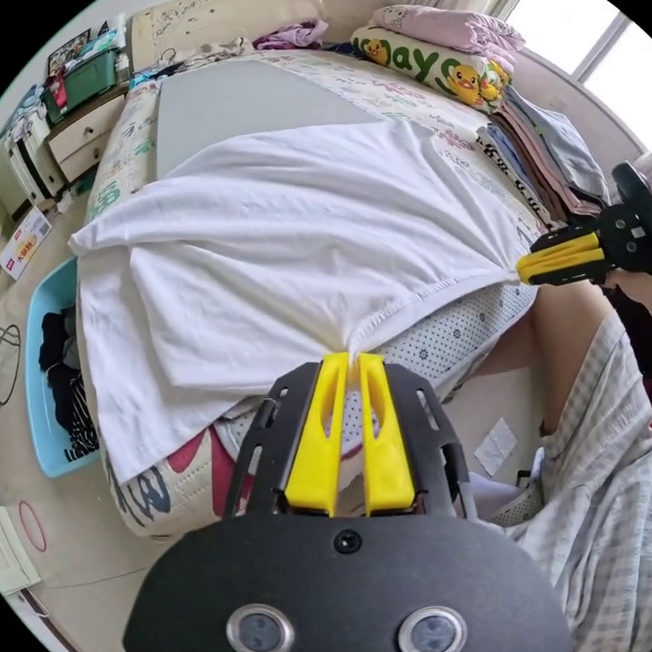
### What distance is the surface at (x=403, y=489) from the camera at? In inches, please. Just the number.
2.2

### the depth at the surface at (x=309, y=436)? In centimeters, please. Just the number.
7.6

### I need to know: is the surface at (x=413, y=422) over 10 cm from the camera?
No

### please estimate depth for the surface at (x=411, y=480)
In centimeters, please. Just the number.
5.8

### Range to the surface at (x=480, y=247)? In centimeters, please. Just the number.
27.8

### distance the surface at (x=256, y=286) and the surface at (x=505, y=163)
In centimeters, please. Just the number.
71.3

